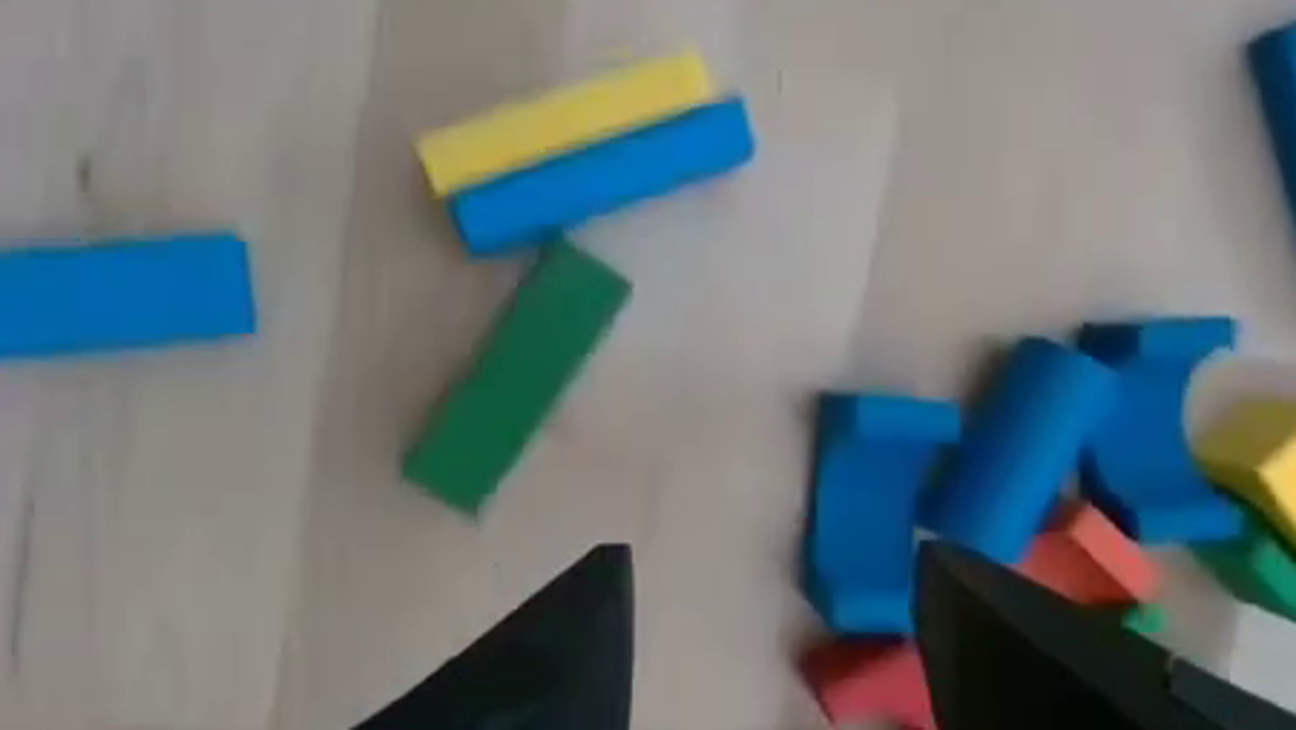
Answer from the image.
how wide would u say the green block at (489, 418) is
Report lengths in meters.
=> 0.022 m
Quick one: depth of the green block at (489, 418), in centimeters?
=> 23.7 cm
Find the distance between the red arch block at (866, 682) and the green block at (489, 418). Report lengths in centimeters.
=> 11.9 cm
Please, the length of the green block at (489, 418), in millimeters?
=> 73 mm
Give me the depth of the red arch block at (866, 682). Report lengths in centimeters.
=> 24.4 cm
